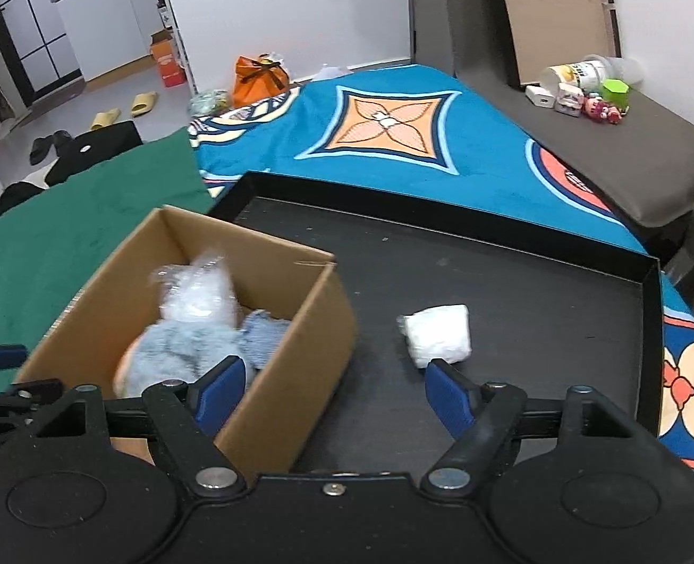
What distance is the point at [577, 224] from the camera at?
33.7 cm

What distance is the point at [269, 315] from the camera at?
27.4 cm

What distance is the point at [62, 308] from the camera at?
35.5 cm

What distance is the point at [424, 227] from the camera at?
35.6 cm

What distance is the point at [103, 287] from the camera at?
23.7 cm

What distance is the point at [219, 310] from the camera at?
27.0 cm

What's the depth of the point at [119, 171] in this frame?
50.2 cm

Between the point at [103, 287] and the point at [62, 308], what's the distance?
18.9 cm

